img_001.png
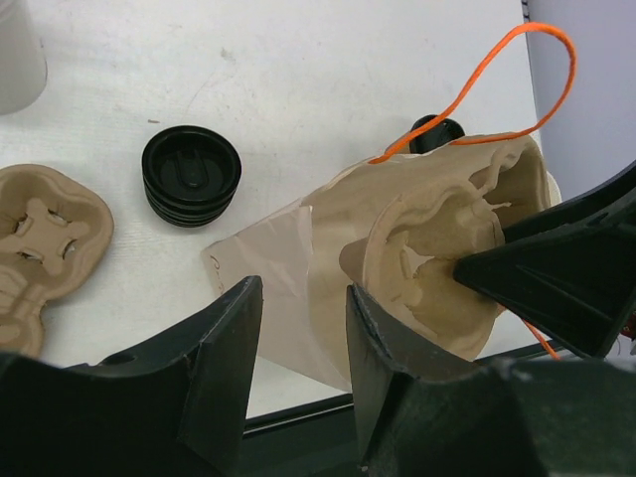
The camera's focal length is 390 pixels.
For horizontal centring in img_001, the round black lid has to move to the right.
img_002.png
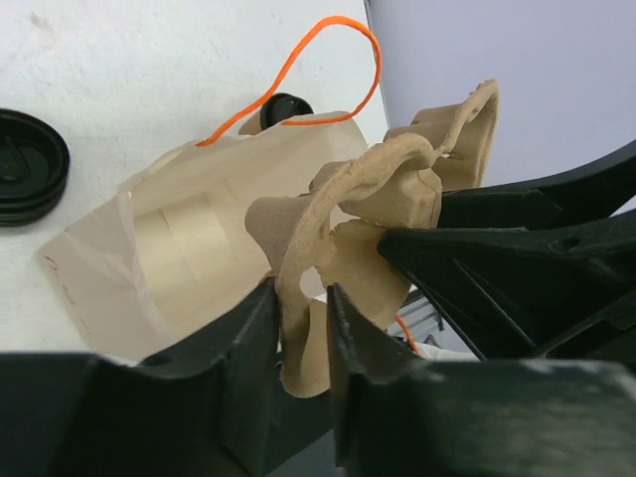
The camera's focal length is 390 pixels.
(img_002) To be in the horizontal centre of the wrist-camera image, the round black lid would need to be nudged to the right.
